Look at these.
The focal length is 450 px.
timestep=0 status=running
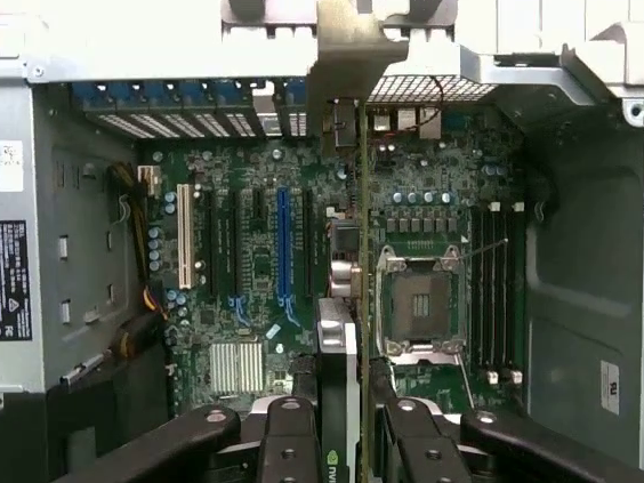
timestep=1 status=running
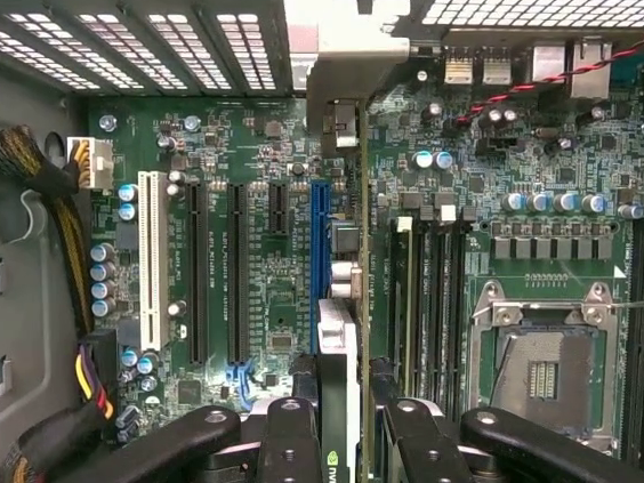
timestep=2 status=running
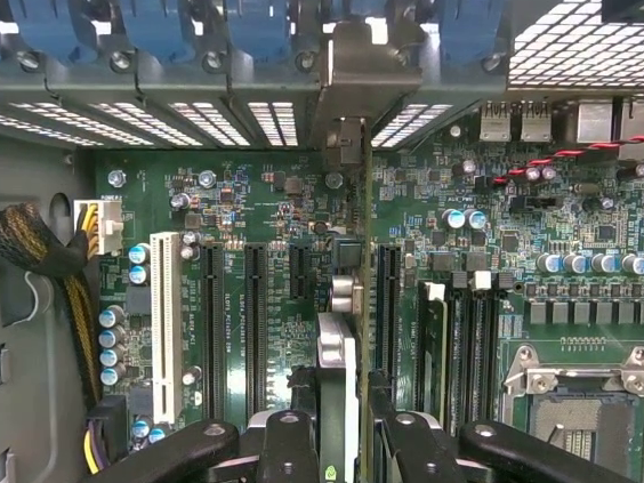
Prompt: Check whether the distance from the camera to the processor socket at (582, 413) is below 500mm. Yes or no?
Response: Yes.

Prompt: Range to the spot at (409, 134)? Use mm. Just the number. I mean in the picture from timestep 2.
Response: 160

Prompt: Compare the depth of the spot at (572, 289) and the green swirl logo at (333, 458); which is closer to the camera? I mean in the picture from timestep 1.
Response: green swirl logo at (333, 458)

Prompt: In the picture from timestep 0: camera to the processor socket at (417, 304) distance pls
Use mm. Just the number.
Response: 387

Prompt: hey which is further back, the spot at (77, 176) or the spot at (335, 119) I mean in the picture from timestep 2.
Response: spot at (77, 176)

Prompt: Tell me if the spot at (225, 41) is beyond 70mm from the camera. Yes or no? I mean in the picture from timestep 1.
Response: Yes.

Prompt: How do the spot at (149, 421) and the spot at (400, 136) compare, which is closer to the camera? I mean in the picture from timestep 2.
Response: spot at (400, 136)

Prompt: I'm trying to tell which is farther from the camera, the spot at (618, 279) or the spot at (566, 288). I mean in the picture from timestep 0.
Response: spot at (566, 288)

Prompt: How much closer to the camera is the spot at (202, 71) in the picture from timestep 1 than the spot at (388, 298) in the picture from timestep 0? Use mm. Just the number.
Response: 206

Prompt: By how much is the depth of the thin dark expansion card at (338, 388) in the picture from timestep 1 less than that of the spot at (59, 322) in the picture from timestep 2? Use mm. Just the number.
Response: 59

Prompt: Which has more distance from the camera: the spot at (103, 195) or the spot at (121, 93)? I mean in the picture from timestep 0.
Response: spot at (103, 195)

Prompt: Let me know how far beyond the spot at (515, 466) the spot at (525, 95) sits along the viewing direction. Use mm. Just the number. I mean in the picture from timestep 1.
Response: 123

